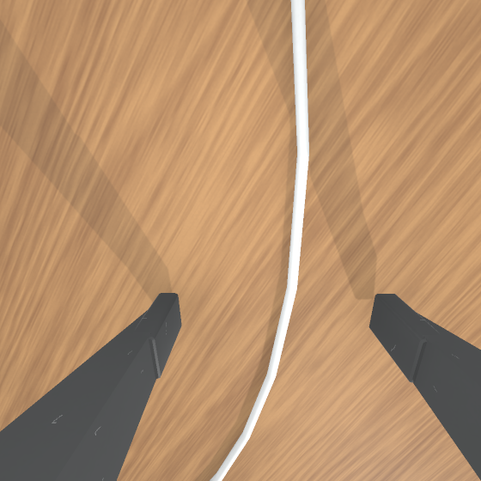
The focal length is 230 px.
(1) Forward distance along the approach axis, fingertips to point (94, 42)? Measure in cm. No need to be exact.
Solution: roughly 1 cm
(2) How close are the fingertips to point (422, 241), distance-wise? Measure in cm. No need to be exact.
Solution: roughly 6 cm
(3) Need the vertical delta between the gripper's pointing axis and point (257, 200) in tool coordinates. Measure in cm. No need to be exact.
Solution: up by 4 cm
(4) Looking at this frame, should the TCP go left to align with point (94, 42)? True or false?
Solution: true
